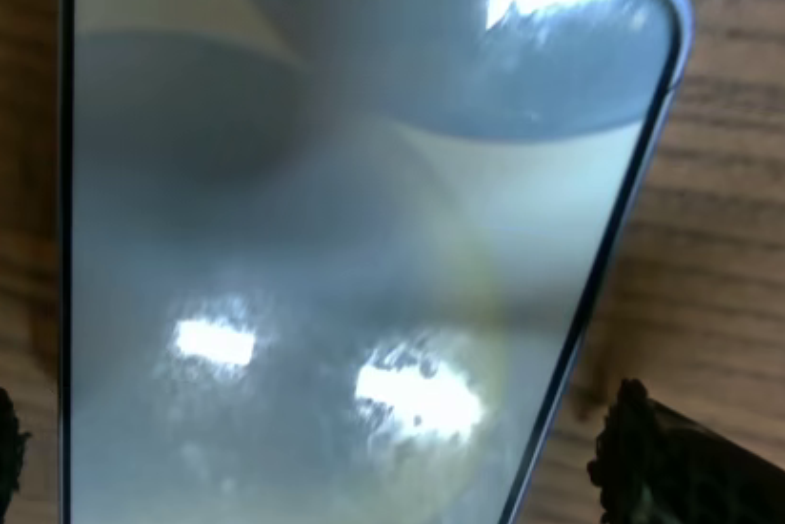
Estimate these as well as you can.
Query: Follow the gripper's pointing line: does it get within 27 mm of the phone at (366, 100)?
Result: no
